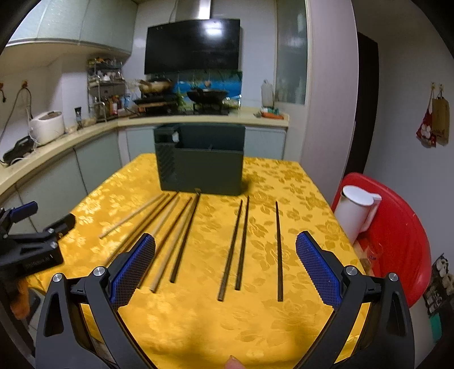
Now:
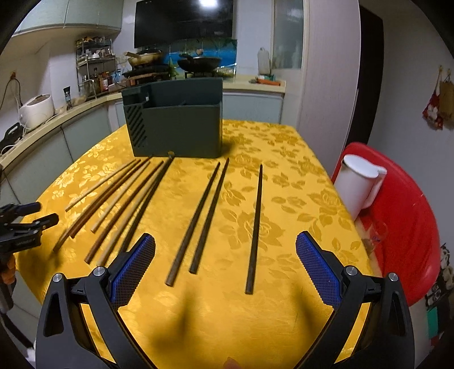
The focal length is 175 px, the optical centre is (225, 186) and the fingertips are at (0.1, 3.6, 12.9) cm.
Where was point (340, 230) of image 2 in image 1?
[341, 252]
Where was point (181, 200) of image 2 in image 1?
[216, 233]
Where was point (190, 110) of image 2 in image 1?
[218, 154]
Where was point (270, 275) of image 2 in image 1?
[293, 287]
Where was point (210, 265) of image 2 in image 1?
[249, 283]
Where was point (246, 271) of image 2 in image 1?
[276, 285]
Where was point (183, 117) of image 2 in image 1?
[212, 160]
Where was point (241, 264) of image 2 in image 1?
[272, 281]
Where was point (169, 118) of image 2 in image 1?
[199, 160]
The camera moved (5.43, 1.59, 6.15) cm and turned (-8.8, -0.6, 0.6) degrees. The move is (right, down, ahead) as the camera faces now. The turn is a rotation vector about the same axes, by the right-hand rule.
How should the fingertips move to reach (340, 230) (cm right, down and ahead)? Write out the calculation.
Same point in image 1: (341, 252)
Lens distortion: too large to triangulate
Depth by eye ~ 20.8 cm
Right of the camera ~ 16.7 cm
Down from the camera ~ 6.5 cm
From the fingertips = (right, down, depth) - fingertips = (16.7, 6.5, 20.8) - (0.1, 3.6, 12.9) = (16.6, 2.9, 7.9) cm
Would the fingertips close on that exact spot? no
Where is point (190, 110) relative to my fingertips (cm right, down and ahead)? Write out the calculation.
Same point in image 1: (218, 154)
Lens distortion: too large to triangulate
Depth by eye ~ 29.7 cm
Right of the camera ~ -6.4 cm
Down from the camera ~ -14.0 cm
From the fingertips = (right, down, depth) - fingertips = (-6.4, -14.0, 29.7) - (0.1, 3.6, 12.9) = (-6.5, -17.6, 16.8) cm
Would the fingertips close on that exact spot? no
